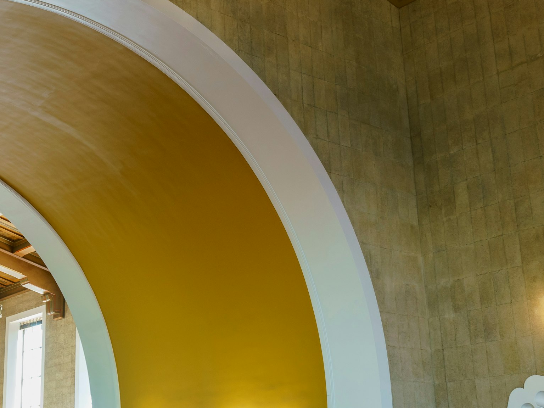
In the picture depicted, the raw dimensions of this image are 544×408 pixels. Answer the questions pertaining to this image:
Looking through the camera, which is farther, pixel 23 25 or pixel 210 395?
pixel 210 395

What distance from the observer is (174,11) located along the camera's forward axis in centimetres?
934

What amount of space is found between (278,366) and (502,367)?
2745 mm

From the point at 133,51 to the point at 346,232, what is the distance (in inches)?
130

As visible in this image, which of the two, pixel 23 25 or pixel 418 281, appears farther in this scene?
pixel 418 281

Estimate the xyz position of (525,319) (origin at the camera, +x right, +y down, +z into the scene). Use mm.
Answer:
(2932, 1353, 10695)

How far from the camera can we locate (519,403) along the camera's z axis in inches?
412

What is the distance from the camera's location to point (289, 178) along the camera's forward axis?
10.6m

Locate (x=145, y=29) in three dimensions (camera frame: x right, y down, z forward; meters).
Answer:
(-1.38, -1.90, 9.39)

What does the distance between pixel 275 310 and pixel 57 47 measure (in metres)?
4.36

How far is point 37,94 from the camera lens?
422 inches

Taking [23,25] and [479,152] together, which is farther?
[479,152]

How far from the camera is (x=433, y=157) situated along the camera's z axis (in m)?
12.0

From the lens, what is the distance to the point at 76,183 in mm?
12267

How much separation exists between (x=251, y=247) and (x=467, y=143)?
308 cm

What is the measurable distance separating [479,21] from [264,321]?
4814 millimetres

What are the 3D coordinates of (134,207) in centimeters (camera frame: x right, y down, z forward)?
(-194, 4, 1212)

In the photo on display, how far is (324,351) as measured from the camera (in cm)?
1076

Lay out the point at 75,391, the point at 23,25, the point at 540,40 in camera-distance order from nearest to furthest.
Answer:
the point at 23,25 < the point at 540,40 < the point at 75,391

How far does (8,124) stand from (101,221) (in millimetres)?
2080

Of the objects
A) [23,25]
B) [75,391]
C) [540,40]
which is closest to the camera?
[23,25]

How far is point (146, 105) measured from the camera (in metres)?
10.6

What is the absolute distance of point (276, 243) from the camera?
1110 cm
